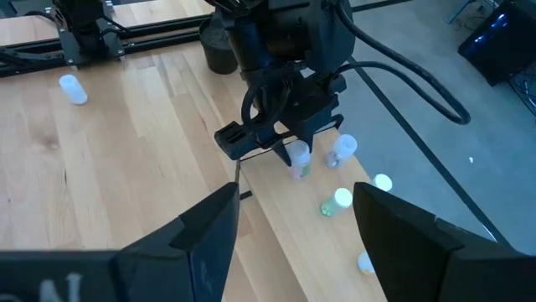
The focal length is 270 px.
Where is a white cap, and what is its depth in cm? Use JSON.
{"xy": [69, 84], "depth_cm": 55.2}
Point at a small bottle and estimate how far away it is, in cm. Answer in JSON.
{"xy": [345, 147], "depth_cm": 41.7}
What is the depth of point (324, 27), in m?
0.225
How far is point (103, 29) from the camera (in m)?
0.665
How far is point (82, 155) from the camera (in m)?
0.543
